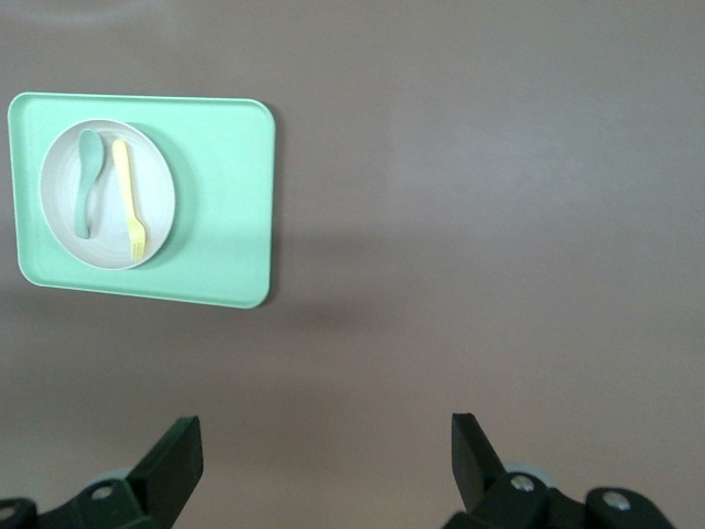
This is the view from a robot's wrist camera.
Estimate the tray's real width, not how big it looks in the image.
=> 26.7 centimetres
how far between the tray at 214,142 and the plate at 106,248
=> 21.6 centimetres
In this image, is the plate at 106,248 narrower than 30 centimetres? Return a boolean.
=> True
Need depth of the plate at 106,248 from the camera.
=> 58.6 centimetres
